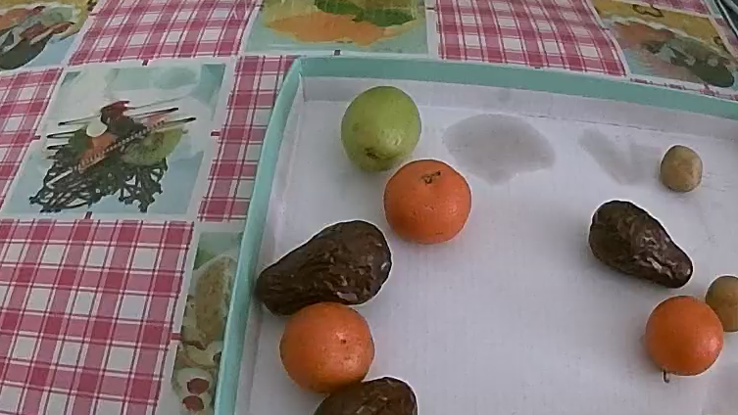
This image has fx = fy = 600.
**Question:** Sorting detections by x descending, would the white tray @ (515, 337) come after or before an object sitting exactly at the image centre?
**Answer:** Before

**Question:** In which direction, left or right, would the white tray @ (515, 337) travel across the frame if it were brought toward the middle?
**Answer:** Left

